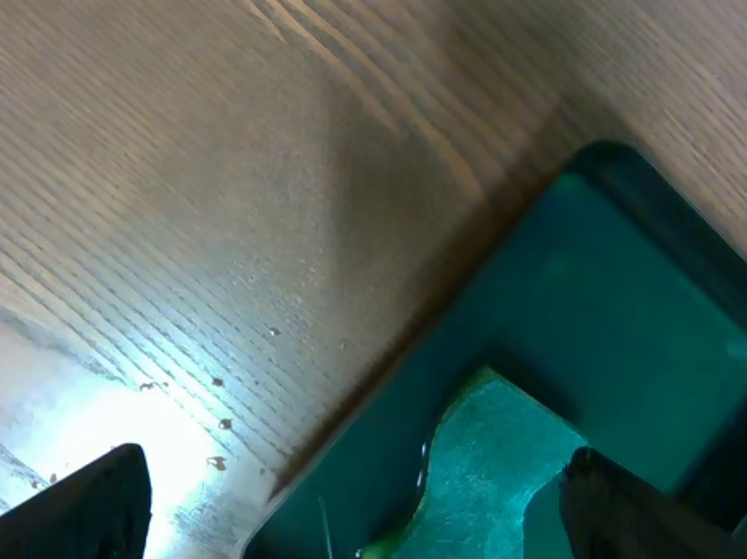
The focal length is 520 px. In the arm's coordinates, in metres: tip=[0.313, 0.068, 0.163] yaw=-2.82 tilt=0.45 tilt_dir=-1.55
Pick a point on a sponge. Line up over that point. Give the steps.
Sponge: at (490, 468)
Spot straight below the gripper: (306, 347)
Offset right in the image ≈ 0.089 m
Offset up in the image ≈ -0.056 m
Image right, in the arm's axes = (cos(yaw), sin(yaw)) = (cos(-2.82), sin(-2.82)) = (-0.949, -0.316)
Image up, in the arm's axes = (-sin(yaw), cos(yaw)) = (0.316, -0.949)
Move = offset right × image right + offset up × image up = 0.089 × (-0.949, -0.316) + (-0.056) × (0.316, -0.949) = (-0.102, 0.025) m
Goal = tip + move = (0.313, 0.068) + (-0.102, 0.025) = (0.211, 0.093) m
Distance to move = √((-0.102)² + 0.025²) = 0.105 m
Lined up before moving (within 0.02 m)? 0.105 ≥ 0.02, so no
